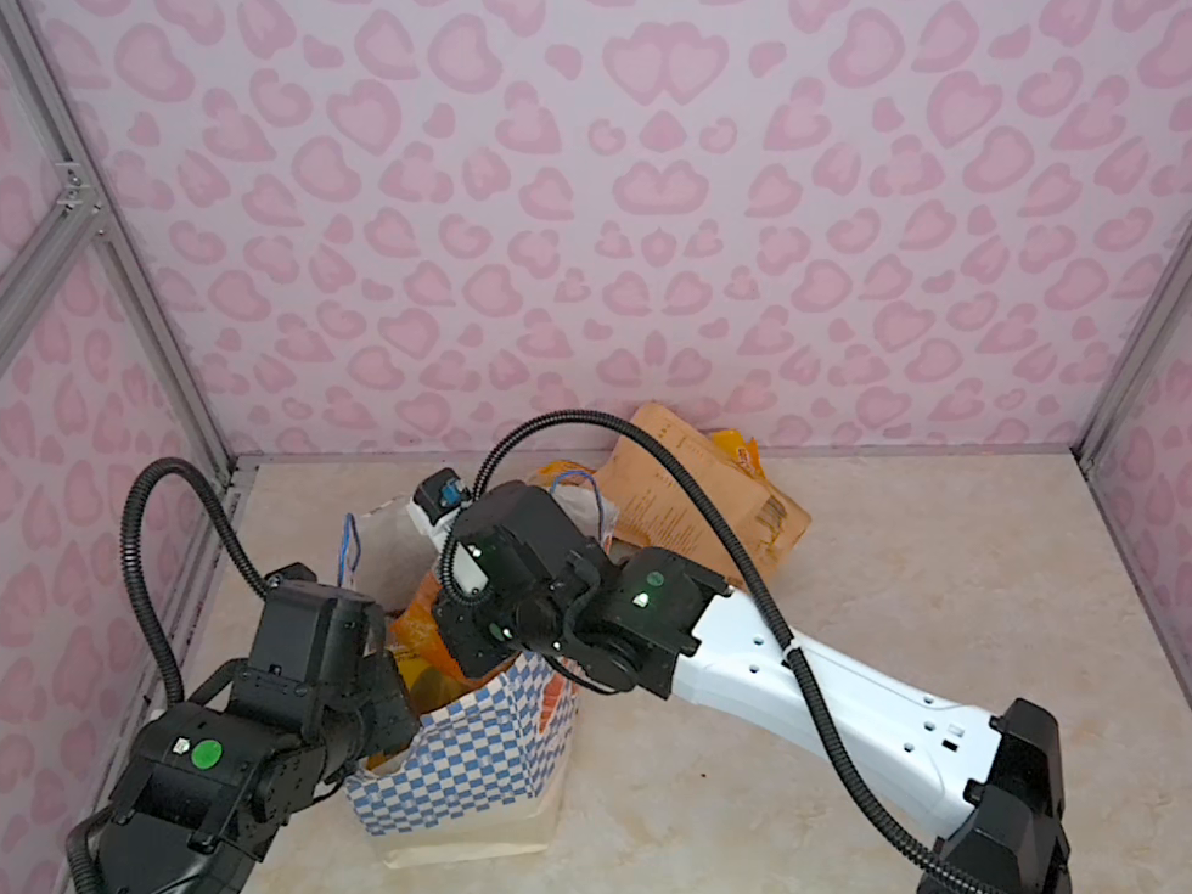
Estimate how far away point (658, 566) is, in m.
0.56
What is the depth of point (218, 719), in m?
0.49
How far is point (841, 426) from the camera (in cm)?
124.4
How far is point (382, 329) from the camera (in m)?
1.11
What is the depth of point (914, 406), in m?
1.21
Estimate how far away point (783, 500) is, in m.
1.07
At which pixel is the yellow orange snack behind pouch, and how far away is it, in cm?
(730, 438), 118.4 cm
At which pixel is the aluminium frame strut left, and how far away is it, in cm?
(13, 303), 80.5 cm
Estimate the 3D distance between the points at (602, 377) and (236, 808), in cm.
81.4
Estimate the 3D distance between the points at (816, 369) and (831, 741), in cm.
76.7
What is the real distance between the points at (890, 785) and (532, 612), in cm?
25.0
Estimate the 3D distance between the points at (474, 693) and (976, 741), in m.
0.37
